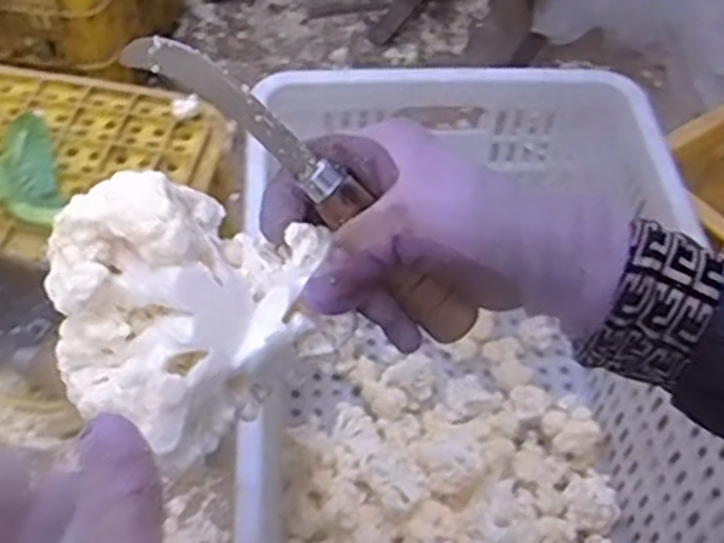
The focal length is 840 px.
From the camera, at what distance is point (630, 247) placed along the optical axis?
325 millimetres

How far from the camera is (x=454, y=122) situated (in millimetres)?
834

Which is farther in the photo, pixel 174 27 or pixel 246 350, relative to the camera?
pixel 174 27

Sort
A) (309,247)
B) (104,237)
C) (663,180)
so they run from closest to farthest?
(104,237)
(309,247)
(663,180)

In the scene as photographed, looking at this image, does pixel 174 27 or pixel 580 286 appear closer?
pixel 580 286

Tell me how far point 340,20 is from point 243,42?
0.171 metres

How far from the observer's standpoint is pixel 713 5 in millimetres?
1229

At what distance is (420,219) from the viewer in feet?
1.046

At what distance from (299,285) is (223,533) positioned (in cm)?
22.5

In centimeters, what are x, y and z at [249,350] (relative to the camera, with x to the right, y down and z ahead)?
(-4.4, 3.1, 32.3)

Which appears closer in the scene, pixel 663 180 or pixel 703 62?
pixel 663 180

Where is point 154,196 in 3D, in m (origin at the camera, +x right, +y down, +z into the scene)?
(-0.076, -0.028, 0.307)

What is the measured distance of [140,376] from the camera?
0.311 meters

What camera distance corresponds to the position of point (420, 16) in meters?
1.375

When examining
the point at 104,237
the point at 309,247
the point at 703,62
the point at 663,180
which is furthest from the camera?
the point at 703,62

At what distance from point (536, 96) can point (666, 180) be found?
0.495ft

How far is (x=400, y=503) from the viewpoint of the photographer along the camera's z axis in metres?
0.750

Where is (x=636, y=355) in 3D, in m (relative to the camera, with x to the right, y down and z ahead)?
(0.113, 0.034, 0.346)

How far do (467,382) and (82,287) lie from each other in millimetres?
623

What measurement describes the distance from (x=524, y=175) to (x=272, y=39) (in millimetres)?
613

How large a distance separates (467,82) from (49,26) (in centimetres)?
57.6

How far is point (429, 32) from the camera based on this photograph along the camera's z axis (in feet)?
4.438

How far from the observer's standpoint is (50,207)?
2.085 ft
